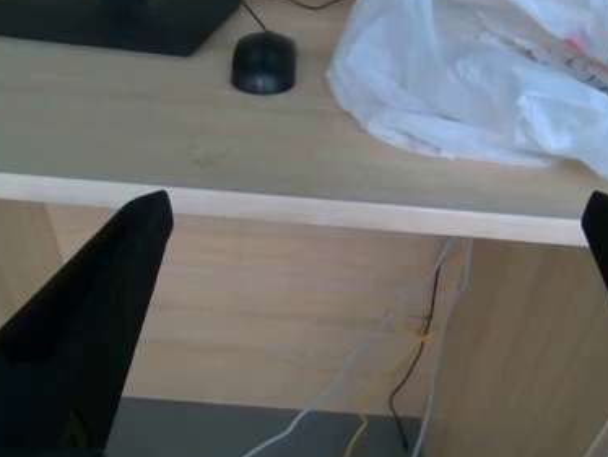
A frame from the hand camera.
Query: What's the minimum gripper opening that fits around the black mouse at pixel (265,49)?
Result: I'd say 1.9 inches.
